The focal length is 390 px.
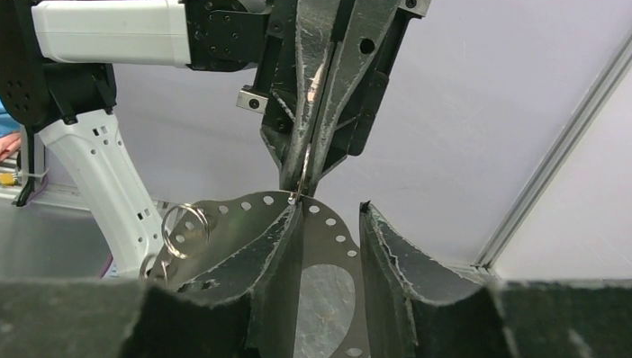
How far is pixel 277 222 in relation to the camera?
0.398 ft

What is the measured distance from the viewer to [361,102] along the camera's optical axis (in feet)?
0.688

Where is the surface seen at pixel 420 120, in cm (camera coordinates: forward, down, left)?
(77.4, -11.9, -21.3)

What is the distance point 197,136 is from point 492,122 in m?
0.597

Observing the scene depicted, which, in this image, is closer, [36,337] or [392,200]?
[36,337]

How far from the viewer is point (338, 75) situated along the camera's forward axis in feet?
0.560

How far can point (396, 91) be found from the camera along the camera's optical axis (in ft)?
2.403

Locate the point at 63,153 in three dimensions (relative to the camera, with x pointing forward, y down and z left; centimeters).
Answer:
(42.6, -2.8, 27.0)

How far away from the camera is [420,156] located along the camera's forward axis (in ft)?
2.691

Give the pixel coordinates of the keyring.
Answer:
[325,275]

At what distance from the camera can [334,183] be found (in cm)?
82.8

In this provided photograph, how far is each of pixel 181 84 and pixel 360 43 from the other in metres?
0.563

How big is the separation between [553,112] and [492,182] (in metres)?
0.196

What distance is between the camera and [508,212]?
3.088 feet

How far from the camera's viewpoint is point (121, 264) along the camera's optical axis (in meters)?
0.457

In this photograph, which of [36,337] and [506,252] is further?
[506,252]

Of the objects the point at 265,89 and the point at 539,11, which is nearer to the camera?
the point at 265,89

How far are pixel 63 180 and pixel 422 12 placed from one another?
74.1cm
